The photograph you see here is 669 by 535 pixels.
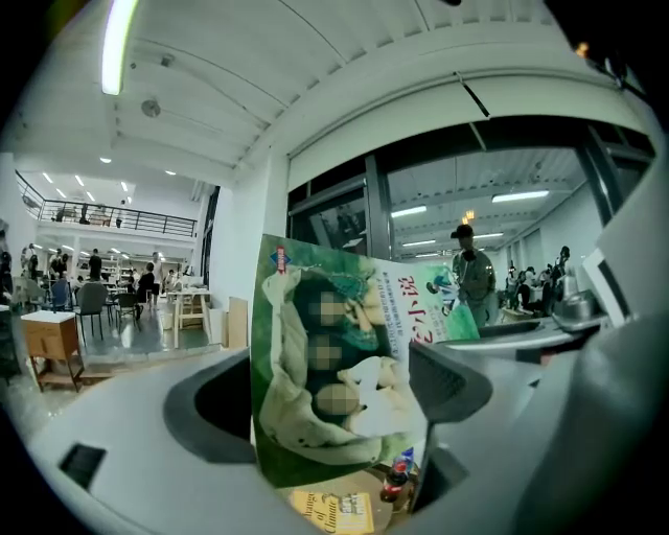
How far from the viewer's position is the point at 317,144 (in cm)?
123.6

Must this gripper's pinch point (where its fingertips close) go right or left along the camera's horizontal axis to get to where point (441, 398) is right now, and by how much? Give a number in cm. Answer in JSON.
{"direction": "right", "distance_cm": 5.0}

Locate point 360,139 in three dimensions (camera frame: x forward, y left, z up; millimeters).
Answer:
(960, -185, 972)

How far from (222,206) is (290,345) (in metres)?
3.297

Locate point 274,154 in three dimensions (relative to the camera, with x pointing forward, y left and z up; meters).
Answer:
(1.349, 0.626, 1.205)

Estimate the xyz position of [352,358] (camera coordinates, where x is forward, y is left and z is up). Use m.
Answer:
(0.099, -0.012, -0.061)

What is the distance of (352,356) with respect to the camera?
9.9cm

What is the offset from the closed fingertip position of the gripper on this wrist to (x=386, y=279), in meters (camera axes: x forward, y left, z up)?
(0.021, -0.036, 0.046)

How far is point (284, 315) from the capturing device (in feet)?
0.307

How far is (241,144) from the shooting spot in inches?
58.66

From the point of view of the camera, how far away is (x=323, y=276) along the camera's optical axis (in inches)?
4.39

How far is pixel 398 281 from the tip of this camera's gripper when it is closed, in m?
0.070

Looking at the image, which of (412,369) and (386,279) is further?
(386,279)

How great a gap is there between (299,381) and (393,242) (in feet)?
3.565

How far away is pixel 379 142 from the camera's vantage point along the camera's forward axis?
0.868 metres

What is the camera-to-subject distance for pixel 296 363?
85 millimetres

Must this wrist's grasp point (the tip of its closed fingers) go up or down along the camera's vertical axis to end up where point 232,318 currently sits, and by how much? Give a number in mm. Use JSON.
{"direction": "down", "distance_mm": 520}

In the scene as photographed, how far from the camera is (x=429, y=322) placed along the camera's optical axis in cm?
12.8

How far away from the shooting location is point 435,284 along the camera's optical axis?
147 millimetres

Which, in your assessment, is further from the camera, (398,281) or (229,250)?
(229,250)

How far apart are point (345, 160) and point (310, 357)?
129.1cm

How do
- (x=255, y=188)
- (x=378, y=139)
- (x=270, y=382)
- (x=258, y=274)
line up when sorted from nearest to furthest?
(x=270, y=382) → (x=258, y=274) → (x=378, y=139) → (x=255, y=188)

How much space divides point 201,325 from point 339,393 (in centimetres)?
350.7

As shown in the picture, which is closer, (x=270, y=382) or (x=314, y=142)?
(x=270, y=382)

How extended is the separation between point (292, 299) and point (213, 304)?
124.57 inches

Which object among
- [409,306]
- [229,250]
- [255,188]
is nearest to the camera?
[409,306]

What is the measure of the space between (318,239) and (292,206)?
1.691 ft
